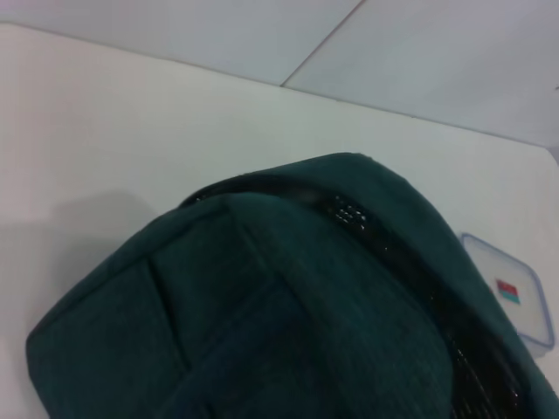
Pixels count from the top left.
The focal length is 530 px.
Prompt: Verify: the point at x=487, y=146 has smaller depth from the camera than the spot @ x=515, y=297. Reply YES or NO.
Response: NO

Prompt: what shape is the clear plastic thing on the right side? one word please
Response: rectangular

Prompt: Checking: how far is the point at x=458, y=235 from the spot @ x=515, y=297 (mm)?
Response: 101

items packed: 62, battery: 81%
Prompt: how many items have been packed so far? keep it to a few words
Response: 62 items

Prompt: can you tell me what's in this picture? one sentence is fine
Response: a dark fabric item with a black strip along it sits on a plain white surface, with a clear plastic container partly hidden behind it on the right.

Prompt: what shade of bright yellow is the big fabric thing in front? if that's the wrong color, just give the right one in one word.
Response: green

